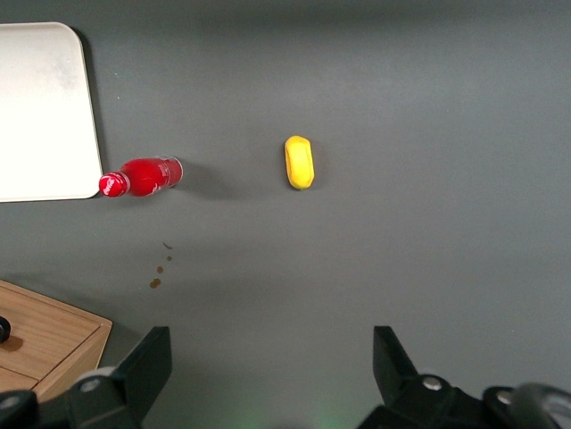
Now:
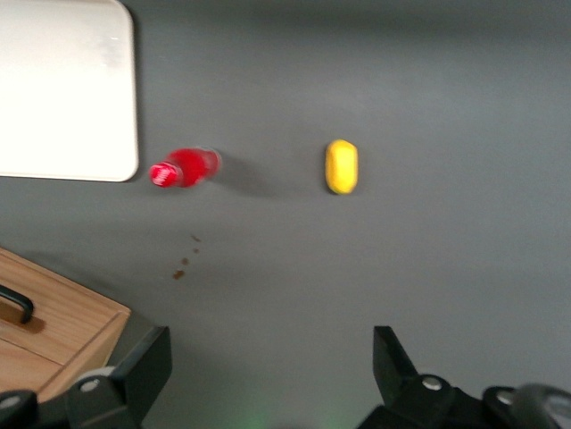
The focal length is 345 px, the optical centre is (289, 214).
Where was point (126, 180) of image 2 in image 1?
[93, 195]
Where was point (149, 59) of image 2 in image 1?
[103, 77]
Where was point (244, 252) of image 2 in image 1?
[215, 255]
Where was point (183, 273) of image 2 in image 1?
[159, 282]
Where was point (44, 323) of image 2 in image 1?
[22, 340]
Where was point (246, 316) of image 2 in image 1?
[225, 318]
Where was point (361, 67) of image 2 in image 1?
[308, 63]
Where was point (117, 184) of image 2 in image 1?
[85, 201]
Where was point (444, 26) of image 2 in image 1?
[384, 15]
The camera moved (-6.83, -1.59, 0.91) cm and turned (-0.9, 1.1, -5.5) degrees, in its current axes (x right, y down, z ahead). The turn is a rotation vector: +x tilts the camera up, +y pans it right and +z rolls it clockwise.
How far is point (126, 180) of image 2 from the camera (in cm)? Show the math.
In image 1: (93, 195)
Lens distortion: small
With the camera's turn undone = (93, 195) rotated by (0.9, -1.1, 5.5) degrees = (87, 170)
Parallax in x = 87 − 126 = -39 px
Pixels from centre = 87 − 289 = -202 px
Depth = (focal length × move right − pixels from centre × move ahead) / parallax = (345 × (-6.83) − (-202) × 0.91) / (-39) = (-2356.35 − (-183.82)) / (-39) = -2172.53 / (-39) = 55.7 cm
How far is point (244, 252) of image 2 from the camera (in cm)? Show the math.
In image 1: (215, 255)
Lens distortion: small
With the camera's turn undone = (215, 255) rotated by (0.9, -1.1, 5.5) degrees = (205, 242)
Parallax in x = 205 − 244 = -39 px
Pixels from centre = 205 − 289 = -84 px
Depth = (focal length × move right − pixels from centre × move ahead) / parallax = (345 × (-6.83) − (-84) × 0.91) / (-39) = (-2356.35 − (-76.44)) / (-39) = -2279.91 / (-39) = 58.5 cm
